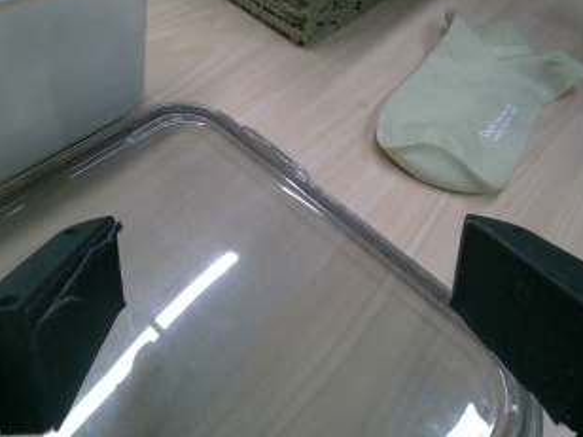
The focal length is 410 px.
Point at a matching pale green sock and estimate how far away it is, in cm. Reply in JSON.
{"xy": [460, 112], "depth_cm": 23.9}
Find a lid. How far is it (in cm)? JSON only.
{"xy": [288, 333], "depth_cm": 15.0}
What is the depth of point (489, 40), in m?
0.29
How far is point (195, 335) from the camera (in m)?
0.14
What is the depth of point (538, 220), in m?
0.20
